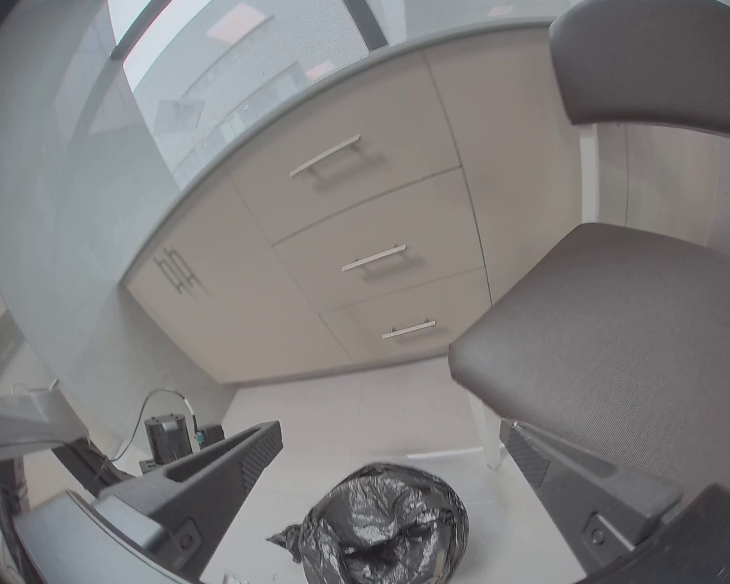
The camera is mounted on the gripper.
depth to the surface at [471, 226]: 443 mm.
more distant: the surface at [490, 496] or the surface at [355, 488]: The surface at [490, 496].
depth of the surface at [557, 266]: 241 mm.
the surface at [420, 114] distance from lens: 343 mm.
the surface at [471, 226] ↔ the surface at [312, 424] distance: 796 mm.
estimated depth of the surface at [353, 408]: 744 mm.
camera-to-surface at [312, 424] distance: 760 mm.
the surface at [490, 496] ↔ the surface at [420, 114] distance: 782 mm.
